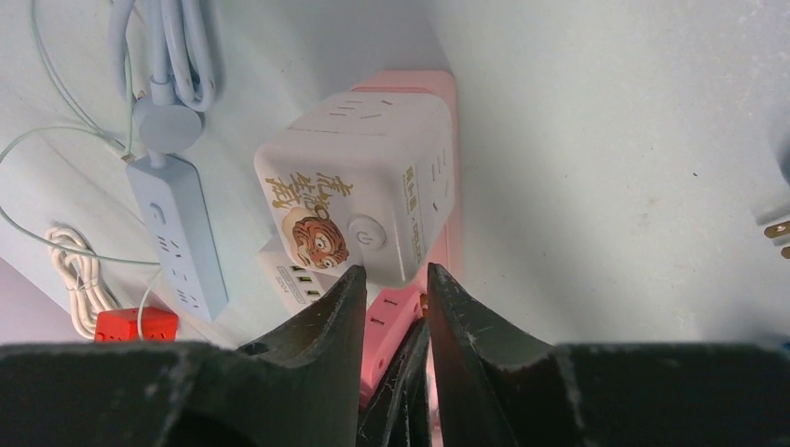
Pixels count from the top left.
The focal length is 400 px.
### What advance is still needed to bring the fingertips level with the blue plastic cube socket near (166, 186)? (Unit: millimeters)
115 millimeters.

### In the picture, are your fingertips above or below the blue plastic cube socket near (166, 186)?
Below.

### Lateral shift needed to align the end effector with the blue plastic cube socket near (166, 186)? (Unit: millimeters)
Left 162 millimeters.

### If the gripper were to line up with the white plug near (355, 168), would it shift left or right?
Left.

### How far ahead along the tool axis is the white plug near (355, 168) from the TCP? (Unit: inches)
0.3 inches.

